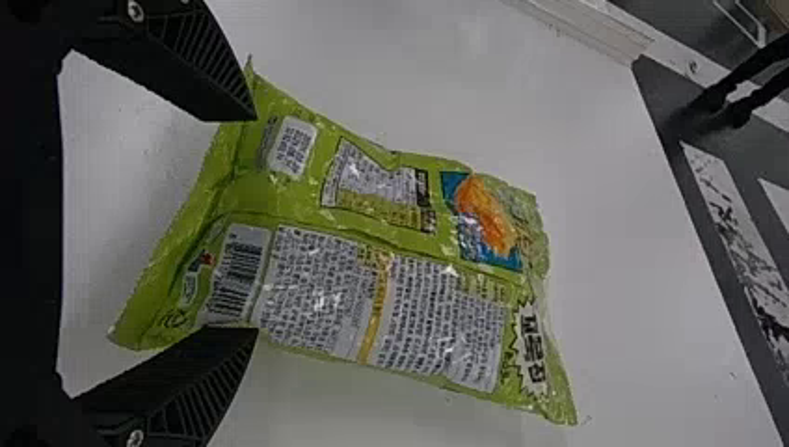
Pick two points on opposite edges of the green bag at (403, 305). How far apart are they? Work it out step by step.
Physical size: about 24.0 cm
Edge pixels: (184, 202), (568, 384)
Size in the image = sqrt((568 - 184)^2 + (384 - 202)^2) = 425 px
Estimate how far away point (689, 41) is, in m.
3.491
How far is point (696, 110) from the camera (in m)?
2.736
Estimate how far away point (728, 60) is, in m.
3.725
